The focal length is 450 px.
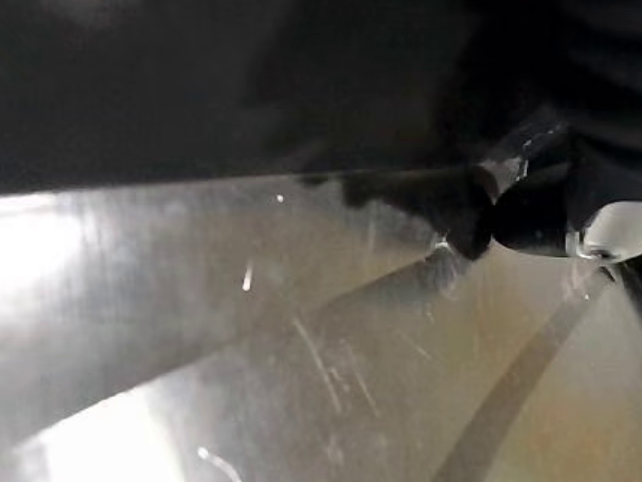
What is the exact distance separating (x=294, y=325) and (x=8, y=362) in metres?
0.043

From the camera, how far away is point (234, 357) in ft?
0.237

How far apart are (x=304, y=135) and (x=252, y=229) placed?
0.85 inches

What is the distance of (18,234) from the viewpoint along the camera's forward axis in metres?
0.064

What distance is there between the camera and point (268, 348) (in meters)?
0.079

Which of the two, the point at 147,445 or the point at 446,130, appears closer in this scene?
the point at 147,445

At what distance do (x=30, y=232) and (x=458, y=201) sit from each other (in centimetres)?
8.3

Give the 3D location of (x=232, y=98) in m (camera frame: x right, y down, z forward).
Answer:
(-0.014, -0.022, 0.073)

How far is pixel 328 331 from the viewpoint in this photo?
92mm

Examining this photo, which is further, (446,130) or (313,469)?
(446,130)

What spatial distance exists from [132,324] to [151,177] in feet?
0.086

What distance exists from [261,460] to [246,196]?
0.152ft

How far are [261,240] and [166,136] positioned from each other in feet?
0.075

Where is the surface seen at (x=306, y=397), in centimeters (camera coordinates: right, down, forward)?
(-0.3, 2.9, 8.3)

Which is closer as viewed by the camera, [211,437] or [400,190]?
[211,437]

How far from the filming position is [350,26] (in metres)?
0.074

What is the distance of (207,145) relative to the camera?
78 millimetres

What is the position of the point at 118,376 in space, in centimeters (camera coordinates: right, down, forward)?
(-2.8, 1.9, 6.4)

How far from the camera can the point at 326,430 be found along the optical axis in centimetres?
8.5

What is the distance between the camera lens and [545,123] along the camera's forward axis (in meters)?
0.092

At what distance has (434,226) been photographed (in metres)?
0.104
